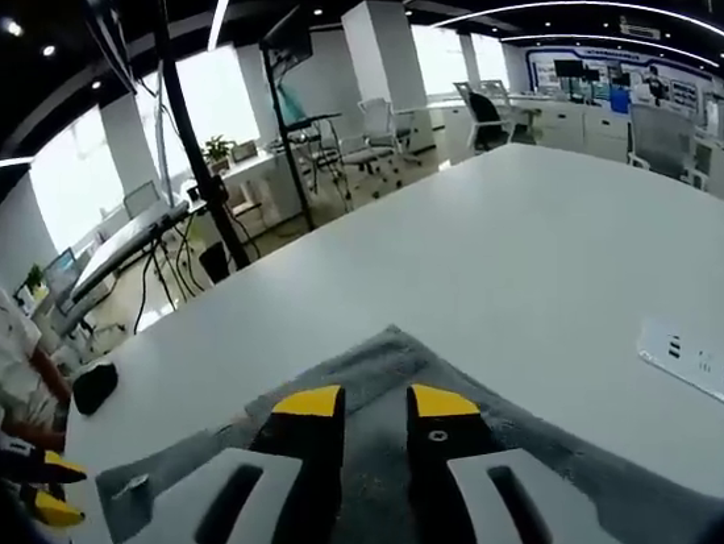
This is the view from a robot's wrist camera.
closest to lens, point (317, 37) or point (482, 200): point (482, 200)
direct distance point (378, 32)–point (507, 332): 4.2 metres
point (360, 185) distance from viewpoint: 3.0 metres
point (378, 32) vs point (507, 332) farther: point (378, 32)
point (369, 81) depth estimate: 3.4 metres
